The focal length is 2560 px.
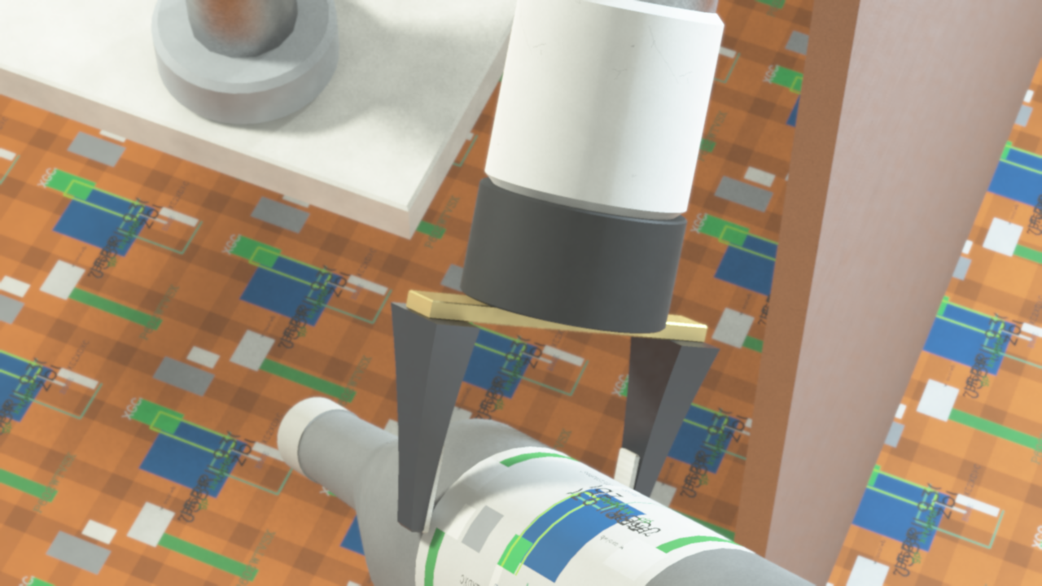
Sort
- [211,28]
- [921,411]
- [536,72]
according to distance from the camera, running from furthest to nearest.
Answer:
[921,411] → [211,28] → [536,72]

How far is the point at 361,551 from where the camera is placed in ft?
6.729

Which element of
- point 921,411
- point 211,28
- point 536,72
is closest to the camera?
point 536,72

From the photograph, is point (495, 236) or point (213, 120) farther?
point (213, 120)

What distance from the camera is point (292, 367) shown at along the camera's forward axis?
214.9cm

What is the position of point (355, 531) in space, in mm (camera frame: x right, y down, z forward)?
(-133, 192, 2061)

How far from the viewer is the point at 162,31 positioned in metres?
1.412

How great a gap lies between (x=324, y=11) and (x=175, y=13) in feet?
0.271

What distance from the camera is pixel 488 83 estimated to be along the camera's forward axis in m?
1.454

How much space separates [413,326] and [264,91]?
0.598 m

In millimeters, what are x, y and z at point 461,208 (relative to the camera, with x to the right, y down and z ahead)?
(-52, -74, 2243)

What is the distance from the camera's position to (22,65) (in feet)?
4.735

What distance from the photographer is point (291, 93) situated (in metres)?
1.406

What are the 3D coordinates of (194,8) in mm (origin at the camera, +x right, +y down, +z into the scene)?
(-176, -154, 1384)

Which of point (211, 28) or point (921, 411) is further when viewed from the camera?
point (921, 411)

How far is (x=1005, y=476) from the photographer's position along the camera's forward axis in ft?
6.862

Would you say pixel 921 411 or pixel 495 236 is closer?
pixel 495 236

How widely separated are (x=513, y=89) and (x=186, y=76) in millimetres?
606

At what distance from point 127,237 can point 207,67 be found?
2.780ft

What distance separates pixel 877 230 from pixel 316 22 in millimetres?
347

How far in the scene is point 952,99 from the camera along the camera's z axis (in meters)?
1.648

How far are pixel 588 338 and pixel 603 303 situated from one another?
1.353 meters

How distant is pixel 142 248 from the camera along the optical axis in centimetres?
221.8
